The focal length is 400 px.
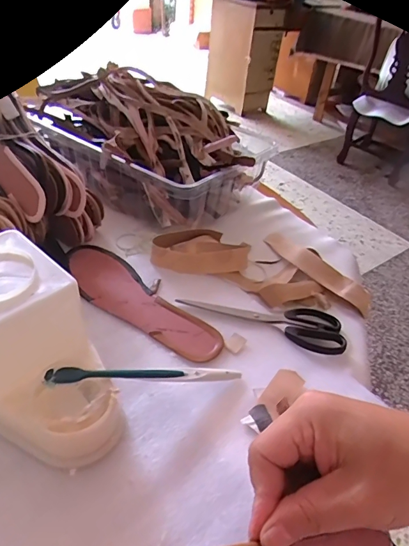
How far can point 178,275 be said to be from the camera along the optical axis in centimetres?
52.8

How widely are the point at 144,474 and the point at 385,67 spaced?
267.2 centimetres

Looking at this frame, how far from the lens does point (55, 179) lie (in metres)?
0.492

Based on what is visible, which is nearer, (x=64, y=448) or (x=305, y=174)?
(x=64, y=448)

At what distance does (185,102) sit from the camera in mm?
658

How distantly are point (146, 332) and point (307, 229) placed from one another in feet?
1.149

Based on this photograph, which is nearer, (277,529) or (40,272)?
(277,529)

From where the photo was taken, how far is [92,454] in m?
0.331

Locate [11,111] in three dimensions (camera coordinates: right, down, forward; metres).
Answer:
(-0.254, -0.212, 0.527)

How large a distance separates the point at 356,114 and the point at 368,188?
1.677ft

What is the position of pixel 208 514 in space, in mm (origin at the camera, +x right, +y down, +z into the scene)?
(3, 189, 314)

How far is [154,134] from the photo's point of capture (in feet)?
2.006

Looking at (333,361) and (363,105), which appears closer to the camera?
(333,361)

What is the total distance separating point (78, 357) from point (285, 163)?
2404mm

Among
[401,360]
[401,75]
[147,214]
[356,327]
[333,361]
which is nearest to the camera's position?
[333,361]

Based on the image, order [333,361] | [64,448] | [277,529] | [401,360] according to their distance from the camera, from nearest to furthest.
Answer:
[277,529] < [64,448] < [333,361] < [401,360]

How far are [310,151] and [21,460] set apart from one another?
2589 mm

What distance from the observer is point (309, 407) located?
24.3 cm

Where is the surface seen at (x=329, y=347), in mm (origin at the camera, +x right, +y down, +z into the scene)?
(142, 85, 457)

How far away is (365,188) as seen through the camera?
232.4cm

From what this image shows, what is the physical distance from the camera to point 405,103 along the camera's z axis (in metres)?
2.304

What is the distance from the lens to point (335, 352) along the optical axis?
453 mm

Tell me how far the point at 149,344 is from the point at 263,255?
0.251 meters
